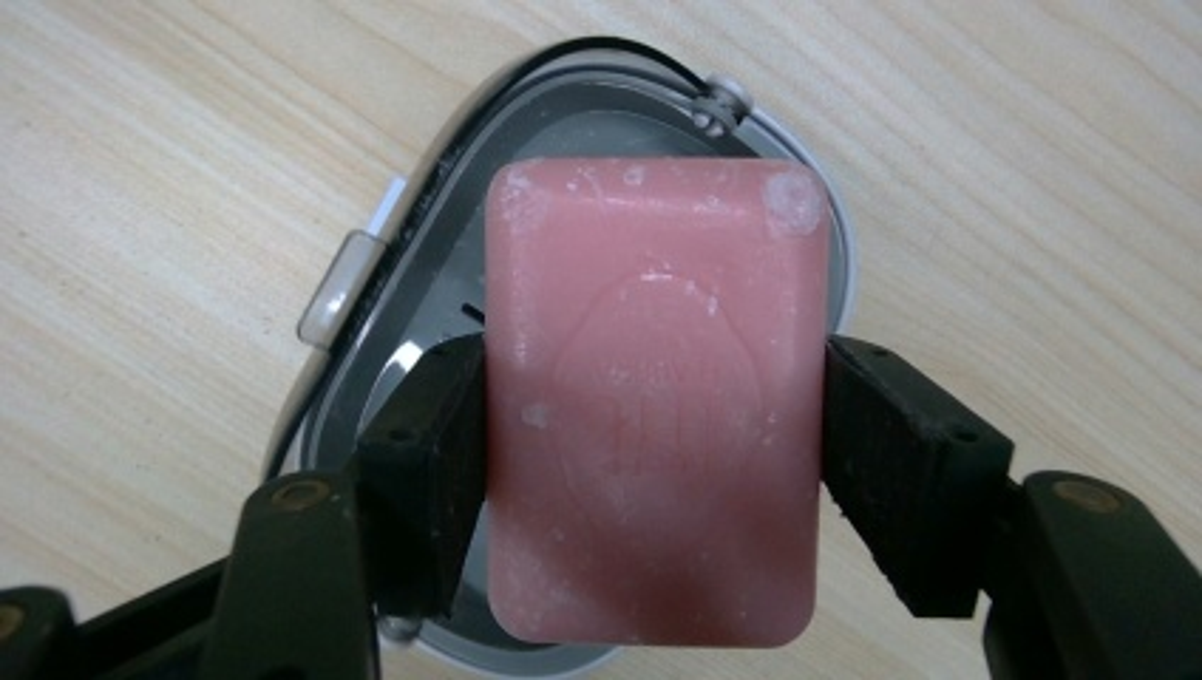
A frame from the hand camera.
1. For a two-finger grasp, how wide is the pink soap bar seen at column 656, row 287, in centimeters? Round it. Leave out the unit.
5
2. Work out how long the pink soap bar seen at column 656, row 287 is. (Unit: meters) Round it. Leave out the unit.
0.07
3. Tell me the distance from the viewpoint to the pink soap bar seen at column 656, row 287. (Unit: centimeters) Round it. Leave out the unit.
8
